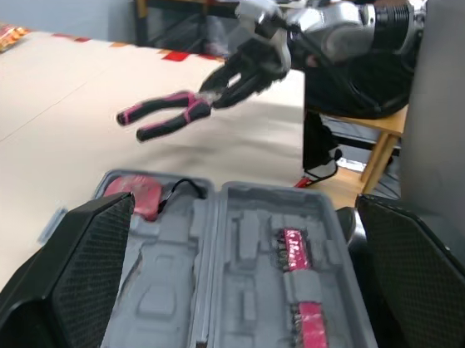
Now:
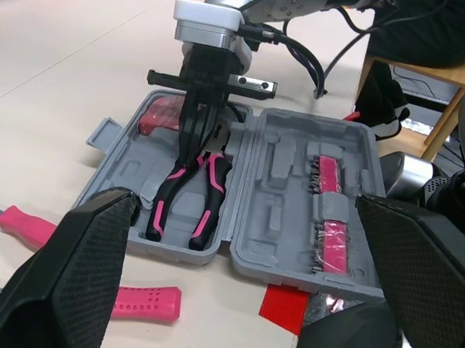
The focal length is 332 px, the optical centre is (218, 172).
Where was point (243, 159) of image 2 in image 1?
[209, 242]
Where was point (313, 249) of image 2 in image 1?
[292, 336]
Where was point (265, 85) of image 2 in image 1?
moved
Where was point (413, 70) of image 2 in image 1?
[345, 119]
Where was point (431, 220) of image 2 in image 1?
on the gripper
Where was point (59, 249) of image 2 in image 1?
on the gripper
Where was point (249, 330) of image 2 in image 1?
out of view
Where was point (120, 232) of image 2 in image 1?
on the gripper
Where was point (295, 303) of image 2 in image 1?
out of view
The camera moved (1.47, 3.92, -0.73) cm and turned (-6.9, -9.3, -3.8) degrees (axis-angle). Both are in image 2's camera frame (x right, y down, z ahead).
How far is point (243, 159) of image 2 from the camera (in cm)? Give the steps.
Match in image 1: (209, 242)
Lens distortion: small
With the camera's turn undone = (209, 242) rotated by (6.9, 9.3, 3.8) degrees = (260, 202)
Shift in y = 202 - 159 = 43 px
Pixels from centre = 202 - 172 = 30 px
Depth = (focal length * move down - pixels from centre * move ahead) / shift = (332 * 3.92 - 30 * (-0.73)) / 43 = (1301.44 - (-21.9)) / 43 = 1323.34 / 43 = 30.8 cm
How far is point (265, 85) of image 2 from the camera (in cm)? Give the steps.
Match in image 1: it moved, so can't triangulate
Depth by eye: about 29.0 cm
